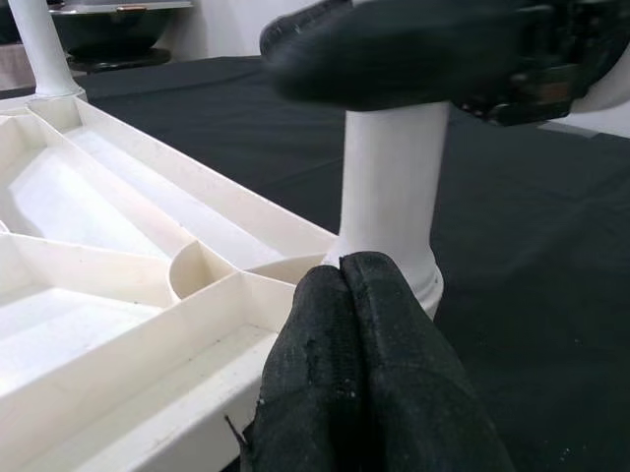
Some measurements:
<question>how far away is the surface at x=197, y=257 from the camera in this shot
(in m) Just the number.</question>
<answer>0.180</answer>
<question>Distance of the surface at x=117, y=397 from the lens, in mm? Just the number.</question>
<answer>133</answer>
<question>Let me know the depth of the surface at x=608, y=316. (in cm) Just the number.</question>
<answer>19.4</answer>
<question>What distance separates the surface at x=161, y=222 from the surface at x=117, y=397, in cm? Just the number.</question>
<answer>11.0</answer>
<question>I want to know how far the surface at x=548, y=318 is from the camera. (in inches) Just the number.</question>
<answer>7.6</answer>
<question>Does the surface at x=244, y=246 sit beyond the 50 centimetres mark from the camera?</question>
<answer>no</answer>
